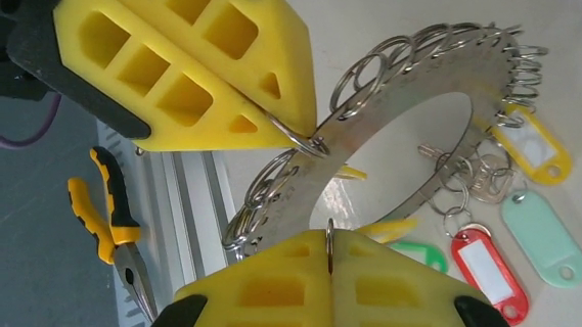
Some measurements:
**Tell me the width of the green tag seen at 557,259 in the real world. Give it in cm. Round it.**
2 cm

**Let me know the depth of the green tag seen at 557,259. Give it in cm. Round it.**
19 cm

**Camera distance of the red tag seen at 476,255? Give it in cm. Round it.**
21 cm

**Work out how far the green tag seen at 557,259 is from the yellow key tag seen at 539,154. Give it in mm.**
51 mm

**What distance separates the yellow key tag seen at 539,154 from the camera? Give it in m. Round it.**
0.21 m

